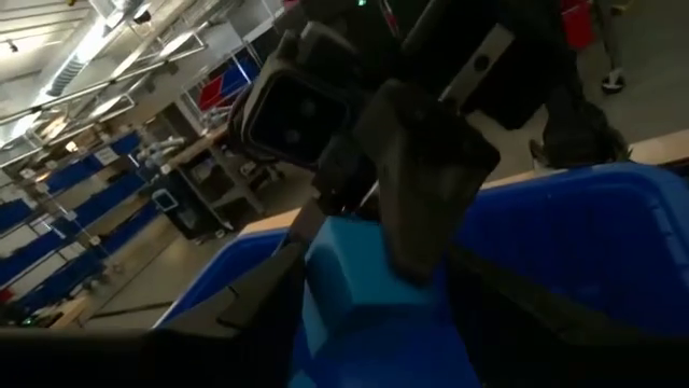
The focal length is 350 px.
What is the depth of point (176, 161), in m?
3.506
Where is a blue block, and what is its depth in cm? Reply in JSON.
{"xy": [357, 295], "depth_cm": 8.9}
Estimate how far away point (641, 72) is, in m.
2.134
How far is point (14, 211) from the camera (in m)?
4.035
